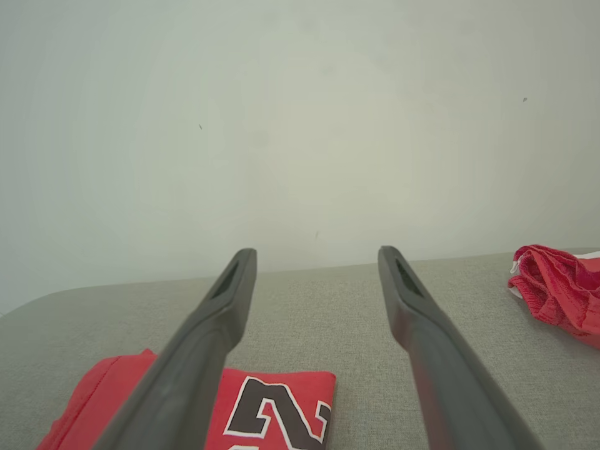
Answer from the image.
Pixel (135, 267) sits 77 cm from the camera.
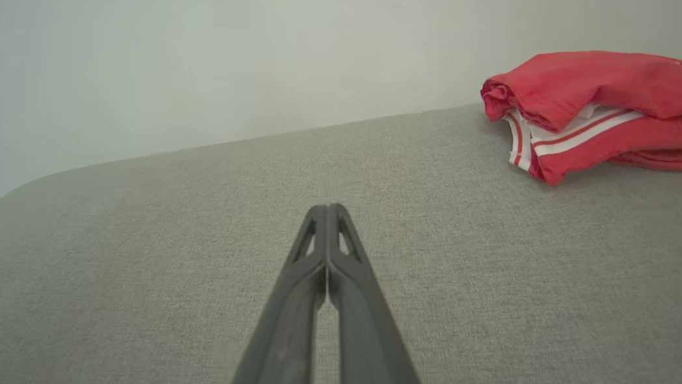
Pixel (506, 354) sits 16 cm from the camera.
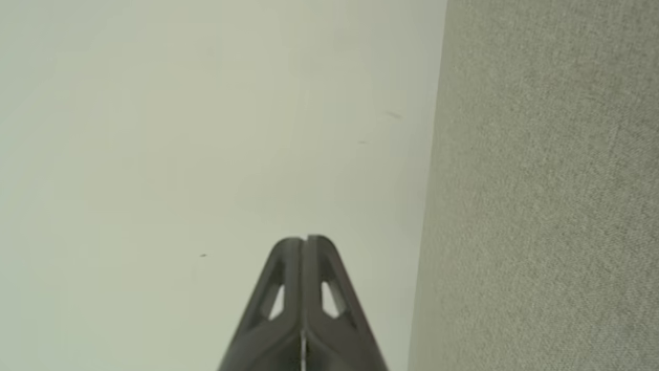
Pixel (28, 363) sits 61 cm from the camera.
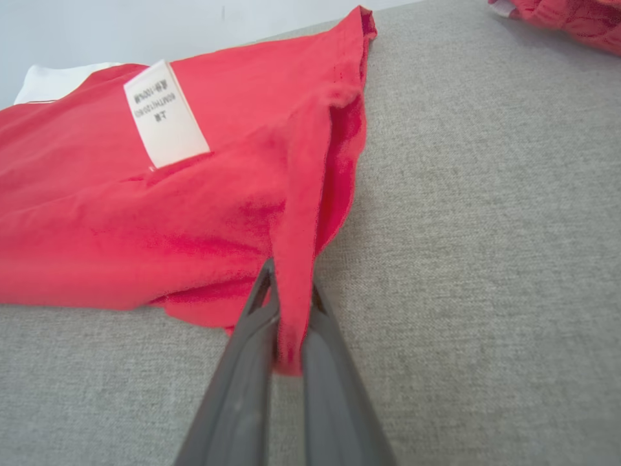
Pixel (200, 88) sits 24 cm from the camera.
